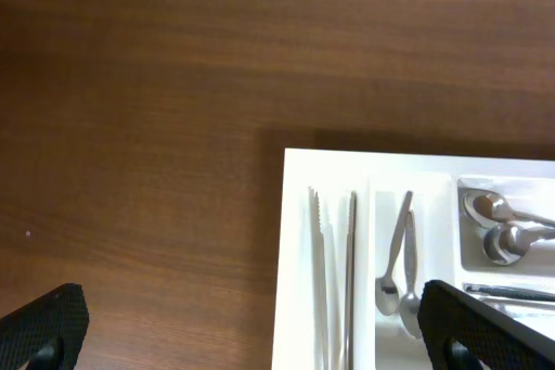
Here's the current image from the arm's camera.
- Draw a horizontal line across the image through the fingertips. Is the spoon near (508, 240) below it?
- no
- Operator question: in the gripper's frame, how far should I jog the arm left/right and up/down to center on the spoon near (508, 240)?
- 27.0 cm to the right, 15.3 cm down
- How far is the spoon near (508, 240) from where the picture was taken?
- approx. 37.2 cm
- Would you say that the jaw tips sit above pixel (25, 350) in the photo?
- yes
